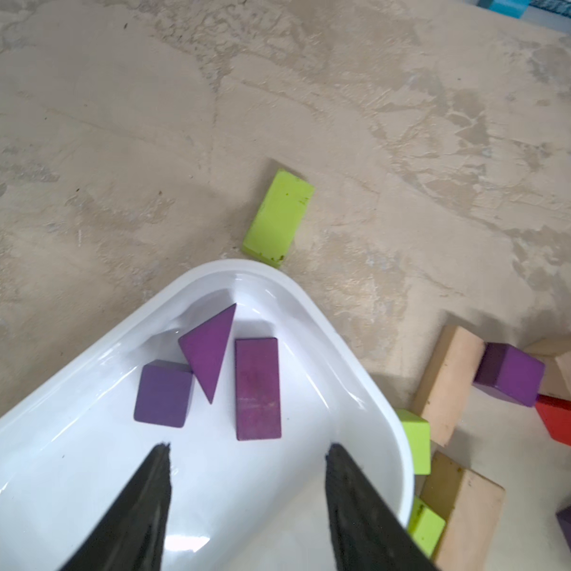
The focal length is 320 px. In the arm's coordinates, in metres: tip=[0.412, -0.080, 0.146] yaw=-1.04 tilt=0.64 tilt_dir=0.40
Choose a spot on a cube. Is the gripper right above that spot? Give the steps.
Cube: pixel (163, 394)
Where the gripper would land: (232, 393)
Error right in the picture ≈ -0.040 m
Error up in the picture ≈ 0.004 m
Picture right, in the arm's axes = (cos(yaw), sin(yaw)) = (cos(-1.04), sin(-1.04)) = (0.506, -0.862)
Picture up, in the arm's axes = (-sin(yaw), cos(yaw)) = (0.862, 0.506)
Move = error right * picture right + error up * picture up = -0.040 * (0.506, -0.862) + 0.004 * (0.862, 0.506) = (-0.017, 0.037) m
New position = tip + move = (0.412, -0.080) + (-0.017, 0.037) = (0.395, -0.043) m
Length of the move = sqrt((-0.017)^2 + 0.037^2) = 0.041 m
Lined up (within 0.02 m)? 0.041 >= 0.02, so no
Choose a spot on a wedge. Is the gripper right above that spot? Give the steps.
Wedge: pixel (210, 345)
Where the gripper would land: (232, 393)
Error right in the picture ≈ -0.014 m
Error up in the picture ≈ 0.029 m
Picture right, in the arm's axes = (cos(yaw), sin(yaw)) = (cos(-1.04), sin(-1.04)) = (0.506, -0.862)
Picture up, in the arm's axes = (-sin(yaw), cos(yaw)) = (0.862, 0.506)
Move = error right * picture right + error up * picture up = -0.014 * (0.506, -0.862) + 0.029 * (0.862, 0.506) = (0.018, 0.027) m
New position = tip + move = (0.412, -0.080) + (0.018, 0.027) = (0.430, -0.053) m
Length of the move = sqrt(0.018^2 + 0.027^2) = 0.032 m
Lined up (within 0.02 m)? 0.032 >= 0.02, so no
